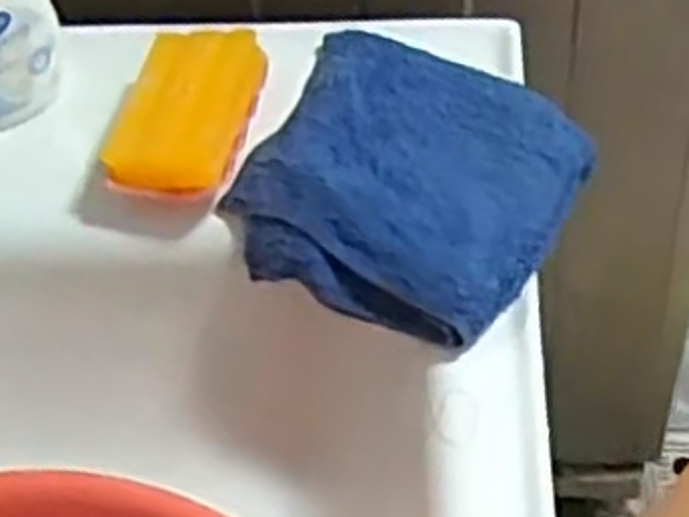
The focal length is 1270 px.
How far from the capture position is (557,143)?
2.381ft

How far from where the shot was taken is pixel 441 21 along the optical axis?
2.692 ft

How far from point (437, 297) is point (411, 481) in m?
0.158

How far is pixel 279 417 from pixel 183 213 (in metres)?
0.144

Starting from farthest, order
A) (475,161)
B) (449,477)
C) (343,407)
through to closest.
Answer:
(343,407), (475,161), (449,477)

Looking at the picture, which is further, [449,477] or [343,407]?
[343,407]

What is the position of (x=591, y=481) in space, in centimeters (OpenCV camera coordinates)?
(28.1, 25.2, 145.4)

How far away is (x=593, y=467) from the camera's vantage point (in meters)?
1.442

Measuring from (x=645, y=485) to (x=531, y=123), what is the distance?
0.838 meters

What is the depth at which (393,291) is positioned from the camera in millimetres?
693

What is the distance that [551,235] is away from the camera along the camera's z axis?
2.285 feet

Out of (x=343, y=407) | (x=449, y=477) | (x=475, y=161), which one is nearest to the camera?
(x=449, y=477)

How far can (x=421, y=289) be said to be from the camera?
685 mm

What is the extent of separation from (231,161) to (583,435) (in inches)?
30.83

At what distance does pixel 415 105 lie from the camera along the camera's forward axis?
2.465ft

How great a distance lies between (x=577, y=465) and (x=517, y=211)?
0.801m

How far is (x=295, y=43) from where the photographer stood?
32.61 inches

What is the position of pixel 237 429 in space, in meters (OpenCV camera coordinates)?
(-0.066, 0.105, 0.797)

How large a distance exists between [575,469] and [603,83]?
1.969 feet

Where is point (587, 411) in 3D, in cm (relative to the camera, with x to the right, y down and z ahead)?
(26.1, 16.4, 136.9)

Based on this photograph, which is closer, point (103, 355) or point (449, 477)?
point (449, 477)

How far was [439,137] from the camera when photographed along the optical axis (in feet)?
2.421

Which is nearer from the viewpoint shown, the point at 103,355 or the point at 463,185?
the point at 463,185
